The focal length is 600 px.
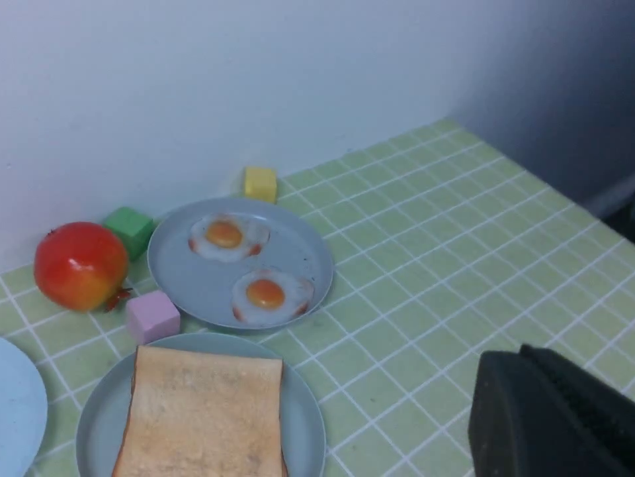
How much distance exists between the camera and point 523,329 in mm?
661

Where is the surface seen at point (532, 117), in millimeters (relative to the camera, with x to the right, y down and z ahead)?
(416, -235, 1194)

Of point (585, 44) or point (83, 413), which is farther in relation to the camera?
point (585, 44)

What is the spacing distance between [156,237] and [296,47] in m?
0.254

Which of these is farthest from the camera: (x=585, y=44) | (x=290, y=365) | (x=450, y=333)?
(x=585, y=44)

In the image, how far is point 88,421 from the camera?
1.468 feet

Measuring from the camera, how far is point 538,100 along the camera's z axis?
46.01 inches

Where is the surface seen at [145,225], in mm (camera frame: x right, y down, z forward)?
(-175, -13, 602)

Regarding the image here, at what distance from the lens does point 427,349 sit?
603 mm

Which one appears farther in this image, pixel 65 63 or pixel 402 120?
pixel 402 120

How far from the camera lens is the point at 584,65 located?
1.223m

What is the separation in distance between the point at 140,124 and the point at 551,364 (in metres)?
0.521

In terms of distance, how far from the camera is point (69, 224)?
0.523 metres

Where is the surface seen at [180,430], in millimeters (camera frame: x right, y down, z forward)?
(-97, 137, 420)

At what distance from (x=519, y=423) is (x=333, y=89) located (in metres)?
0.676

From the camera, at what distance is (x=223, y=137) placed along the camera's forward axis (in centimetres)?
65.4

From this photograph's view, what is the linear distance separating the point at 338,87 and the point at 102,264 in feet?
1.234

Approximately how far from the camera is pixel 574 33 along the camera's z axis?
1.106 m

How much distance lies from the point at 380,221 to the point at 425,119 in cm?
25.0

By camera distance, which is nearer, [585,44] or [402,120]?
[402,120]

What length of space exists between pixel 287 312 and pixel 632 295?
44.4cm

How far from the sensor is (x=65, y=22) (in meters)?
0.462

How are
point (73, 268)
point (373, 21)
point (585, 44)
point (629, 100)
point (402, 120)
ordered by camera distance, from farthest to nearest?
point (629, 100)
point (585, 44)
point (402, 120)
point (373, 21)
point (73, 268)
